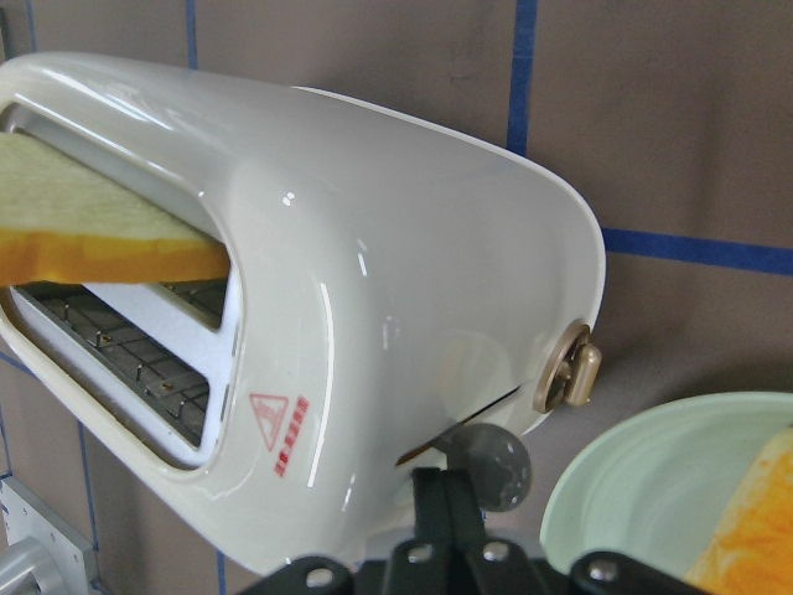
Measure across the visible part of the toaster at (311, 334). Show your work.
Actual size ~ 23.8 cm
Opposite edges: (12, 287), (591, 379)
Size in pixels = sqrt((591 - 12)**2 + (379 - 287)**2) = 586 px
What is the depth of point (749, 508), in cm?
20.7
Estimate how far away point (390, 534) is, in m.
0.15
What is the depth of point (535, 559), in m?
0.12
